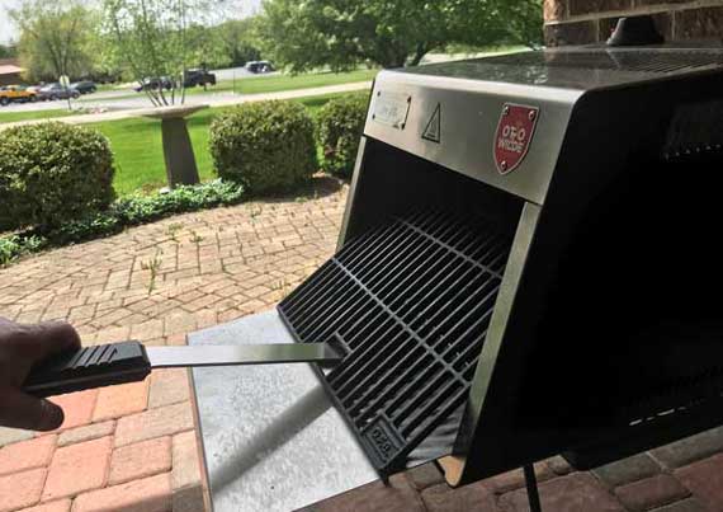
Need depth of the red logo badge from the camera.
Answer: Around 90.3 centimetres.
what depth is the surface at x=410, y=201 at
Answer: Around 128.2 centimetres.
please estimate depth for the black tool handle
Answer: Around 93.1 centimetres.
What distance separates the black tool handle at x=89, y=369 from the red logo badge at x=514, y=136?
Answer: Around 44.9 centimetres.
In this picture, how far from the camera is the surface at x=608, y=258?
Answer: Around 92.9 centimetres.
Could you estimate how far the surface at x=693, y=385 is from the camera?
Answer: Around 98.2 centimetres.
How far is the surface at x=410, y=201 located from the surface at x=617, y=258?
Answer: Around 39.6 centimetres.
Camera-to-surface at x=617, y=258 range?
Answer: Around 93.5 centimetres.
